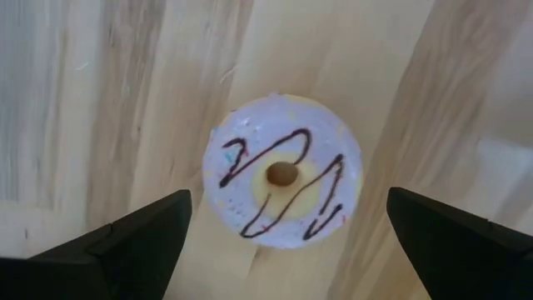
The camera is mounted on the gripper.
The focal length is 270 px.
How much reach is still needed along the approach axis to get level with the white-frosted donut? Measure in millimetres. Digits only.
22
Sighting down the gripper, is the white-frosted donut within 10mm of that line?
no
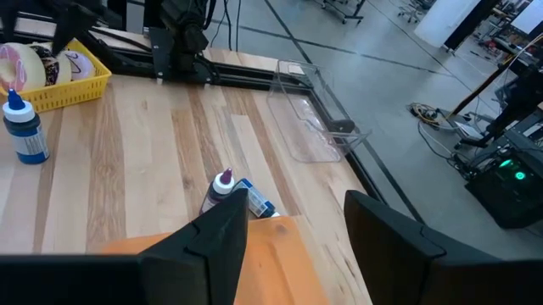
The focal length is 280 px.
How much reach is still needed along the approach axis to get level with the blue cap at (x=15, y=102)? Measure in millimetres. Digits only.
235
